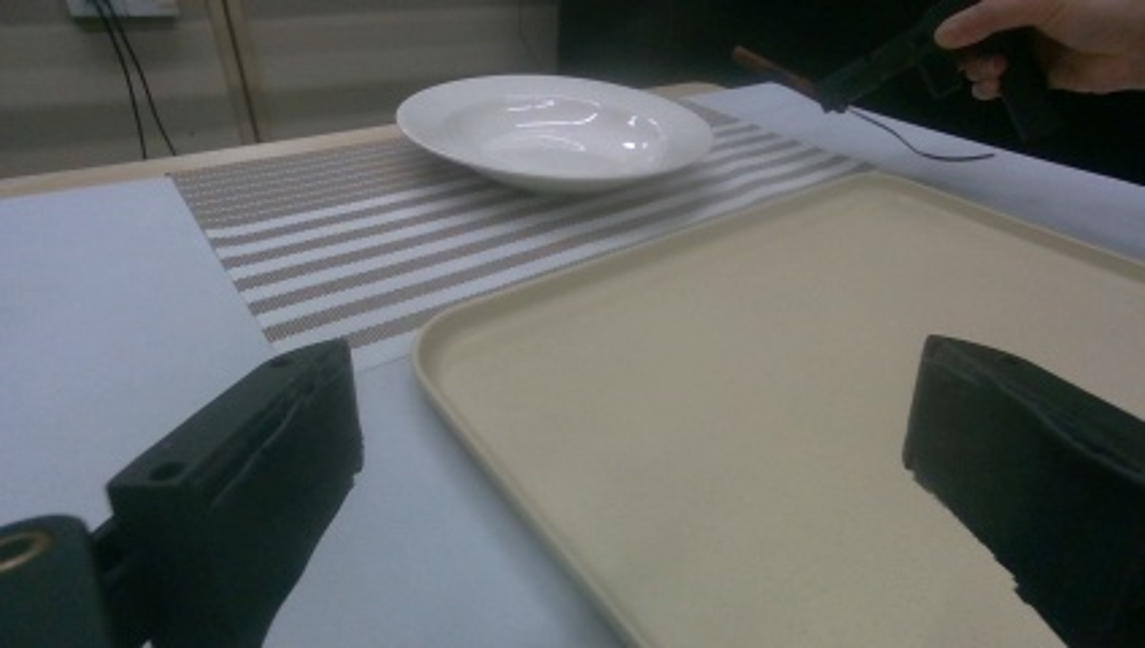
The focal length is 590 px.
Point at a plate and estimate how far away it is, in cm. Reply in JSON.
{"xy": [557, 133], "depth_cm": 45.0}
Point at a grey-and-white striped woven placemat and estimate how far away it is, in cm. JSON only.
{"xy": [363, 233], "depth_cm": 31.7}
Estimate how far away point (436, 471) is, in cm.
19.2
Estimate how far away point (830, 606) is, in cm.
16.1
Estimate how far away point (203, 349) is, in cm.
23.1
